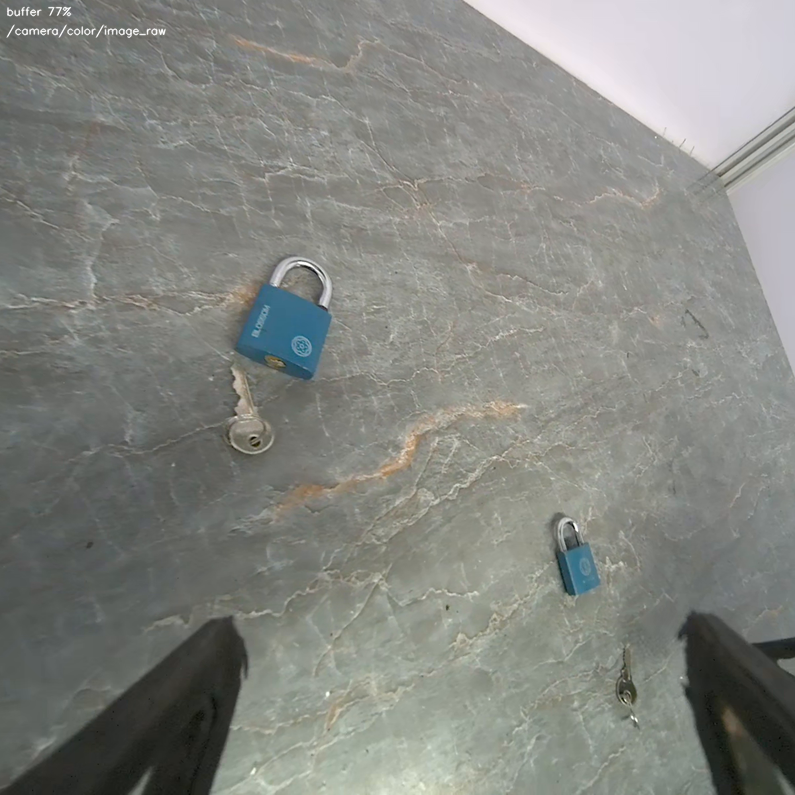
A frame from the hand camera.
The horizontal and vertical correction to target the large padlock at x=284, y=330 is 80 millimeters to the left and 15 millimeters up.
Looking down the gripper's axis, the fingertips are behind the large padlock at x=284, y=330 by 149 millimeters.
